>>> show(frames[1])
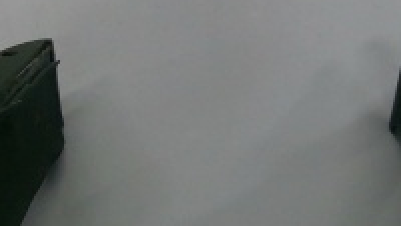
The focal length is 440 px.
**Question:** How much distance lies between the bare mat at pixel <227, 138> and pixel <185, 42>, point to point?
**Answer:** 2.8 cm

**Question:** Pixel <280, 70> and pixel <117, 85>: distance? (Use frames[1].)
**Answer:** 4.2 cm

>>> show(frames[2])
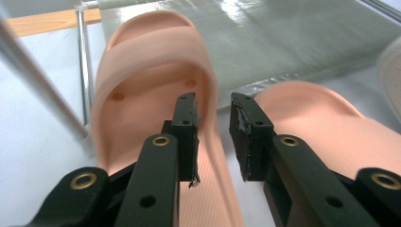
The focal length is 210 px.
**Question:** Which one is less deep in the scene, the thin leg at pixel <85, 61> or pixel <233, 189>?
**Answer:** pixel <233, 189>

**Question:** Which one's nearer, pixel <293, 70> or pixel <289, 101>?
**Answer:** pixel <289, 101>

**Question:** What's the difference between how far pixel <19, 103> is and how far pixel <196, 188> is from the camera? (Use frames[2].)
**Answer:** 4.9 cm

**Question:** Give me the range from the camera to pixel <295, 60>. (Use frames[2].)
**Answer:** 26.1 cm

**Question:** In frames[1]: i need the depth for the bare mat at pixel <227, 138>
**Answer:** 10.6 cm

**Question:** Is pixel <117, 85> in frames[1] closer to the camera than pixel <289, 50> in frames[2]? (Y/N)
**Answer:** Y

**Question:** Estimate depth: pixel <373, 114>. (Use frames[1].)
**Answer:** 10.7 cm

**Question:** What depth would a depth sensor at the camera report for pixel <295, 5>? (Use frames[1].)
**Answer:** 11.9 cm

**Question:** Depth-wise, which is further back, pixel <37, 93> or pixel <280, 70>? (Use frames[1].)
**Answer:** pixel <280, 70>

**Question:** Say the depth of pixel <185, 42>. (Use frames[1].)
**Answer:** 11.5 cm

